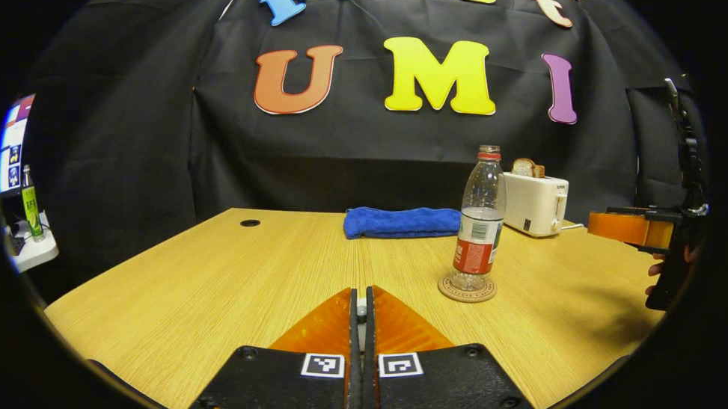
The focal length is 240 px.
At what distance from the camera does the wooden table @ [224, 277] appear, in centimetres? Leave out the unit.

30.0

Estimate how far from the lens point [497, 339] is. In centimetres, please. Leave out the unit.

18.4

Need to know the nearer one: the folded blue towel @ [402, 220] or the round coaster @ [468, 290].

round coaster

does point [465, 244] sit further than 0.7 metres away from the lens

no

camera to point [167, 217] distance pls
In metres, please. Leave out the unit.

0.624

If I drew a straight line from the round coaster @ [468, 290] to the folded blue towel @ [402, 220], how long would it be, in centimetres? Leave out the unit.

28.5

